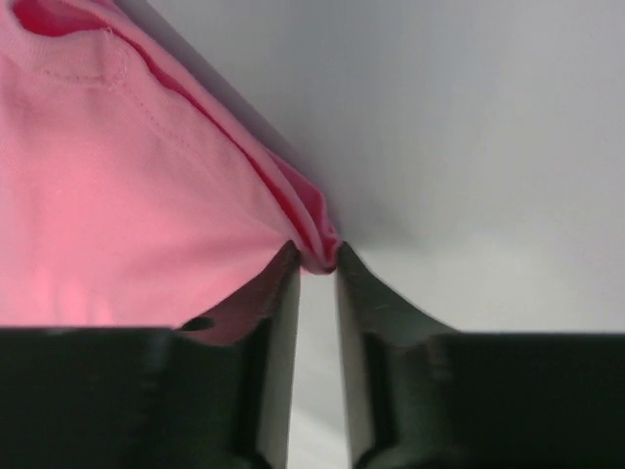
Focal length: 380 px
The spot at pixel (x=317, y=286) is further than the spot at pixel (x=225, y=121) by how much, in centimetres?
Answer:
5.6 cm
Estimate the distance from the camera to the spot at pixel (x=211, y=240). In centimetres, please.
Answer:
20.0 cm
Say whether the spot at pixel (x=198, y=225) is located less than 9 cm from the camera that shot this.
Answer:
No
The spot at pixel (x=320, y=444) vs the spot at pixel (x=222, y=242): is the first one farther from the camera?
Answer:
Yes
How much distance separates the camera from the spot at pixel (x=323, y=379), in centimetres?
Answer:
27.1 cm
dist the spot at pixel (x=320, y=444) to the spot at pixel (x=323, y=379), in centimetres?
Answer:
10.6 cm
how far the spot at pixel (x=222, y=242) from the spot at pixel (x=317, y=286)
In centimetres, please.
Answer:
5.7 cm
